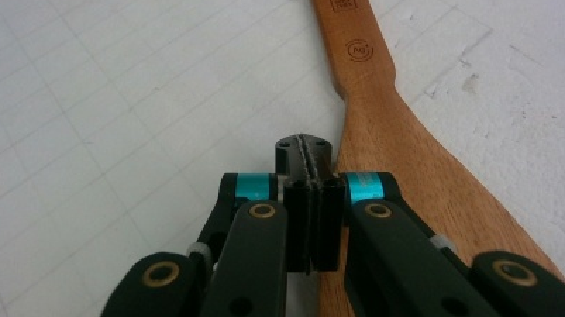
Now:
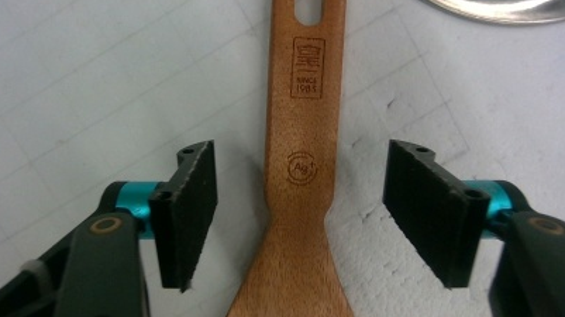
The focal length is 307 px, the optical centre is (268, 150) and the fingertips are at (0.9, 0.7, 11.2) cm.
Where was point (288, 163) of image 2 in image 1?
[347, 49]
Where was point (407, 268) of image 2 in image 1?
[498, 129]
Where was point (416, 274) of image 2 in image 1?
[510, 133]
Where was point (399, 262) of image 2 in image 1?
[486, 126]
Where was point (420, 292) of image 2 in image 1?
[527, 150]
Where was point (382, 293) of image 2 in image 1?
[487, 159]
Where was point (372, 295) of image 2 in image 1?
[477, 162]
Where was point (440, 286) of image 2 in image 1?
[544, 140]
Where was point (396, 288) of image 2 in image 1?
[498, 150]
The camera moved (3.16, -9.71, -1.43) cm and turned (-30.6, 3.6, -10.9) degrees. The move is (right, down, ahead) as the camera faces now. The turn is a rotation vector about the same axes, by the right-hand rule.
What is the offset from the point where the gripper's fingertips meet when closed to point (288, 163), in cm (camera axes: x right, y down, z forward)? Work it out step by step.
In image 1: (347, 49)
Lens distortion: small
Without the rotation = (347, 49) rotated by (30.6, -3.6, 10.9) degrees = (398, -167)
Disparity in y = -167 - 163 = -330 px
Pixels from centre = -167 - 150 = -317 px
Depth = (focal length × move down - pixels from centre × move ahead) / disparity = (307 × (-9.71) - (-317) × (-1.43)) / (-330) = (-2980.97 - 453.31) / (-330) = -3434.28 / (-330) = 10.4 cm
Right of the camera = (x - centre x) × depth / focal length = (288 - 268) × 10.4 / 307 = 0.7 cm
Down from the camera = (y - centre y) × depth / focal length = (163 - 150) × 10.4 / 307 = 0.4 cm
From the fingertips = (right, down, depth) - fingertips = (0.7, 0.4, 10.4) - (0.9, 0.7, 11.2) = (-0.2, -0.3, -0.8) cm
Would closing now pinch that exact spot? yes
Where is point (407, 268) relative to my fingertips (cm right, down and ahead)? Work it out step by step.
In image 1: (498, 129)
Lens distortion: small
Without the rotation = (498, 129) rotated by (30.6, -3.6, 10.9) degrees = (518, -1)
Disparity in y = -1 - 268 = -269 px
Pixels from centre = -1 - 150 = -151 px
Depth = (focal length × move down - pixels from centre × move ahead) / disparity = (307 × (-9.71) - (-151) × (-1.43)) / (-269) = (-2980.97 - 215.93) / (-269) = -3196.9 / (-269) = 11.9 cm
Right of the camera = (x - centre x) × depth / focal length = (407 - 268) × 11.9 / 307 = 5.4 cm
Down from the camera = (y - centre y) × depth / focal length = (268 - 150) × 11.9 / 307 = 4.6 cm
From the fingertips = (right, down, depth) - fingertips = (5.4, 4.6, 11.9) - (0.9, 0.7, 11.2) = (4.5, 3.9, 0.7) cm
Would closing now pinch that exact spot? no
